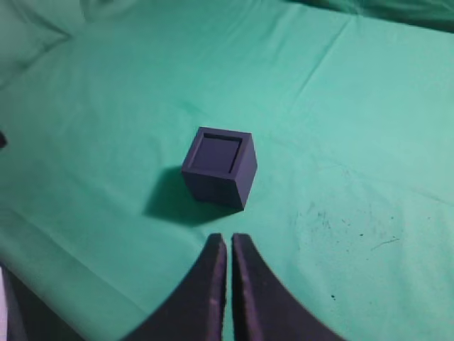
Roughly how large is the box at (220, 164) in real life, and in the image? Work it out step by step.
Physical size ≈ 11.1 cm
Endpoints: (210, 202), (229, 131)
Apparent size = sqrt((229 - 210)^2 + (202 - 131)^2) = 73 px
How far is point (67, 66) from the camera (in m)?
0.833
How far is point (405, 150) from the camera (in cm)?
52.4
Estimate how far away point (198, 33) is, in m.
0.821
